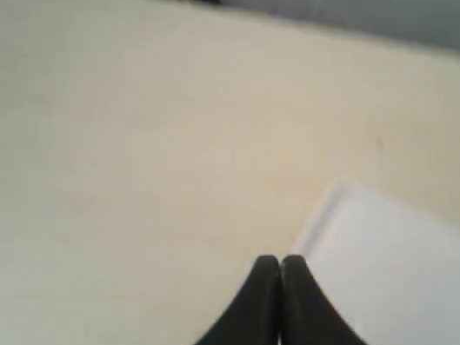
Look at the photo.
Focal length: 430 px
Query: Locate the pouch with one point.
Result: No pouch visible.
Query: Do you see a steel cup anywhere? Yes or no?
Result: No.
Query: How far off is the tray at pixel [409, 279] from the hand's fingertips? Measure in mm. Number only.
Result: 326
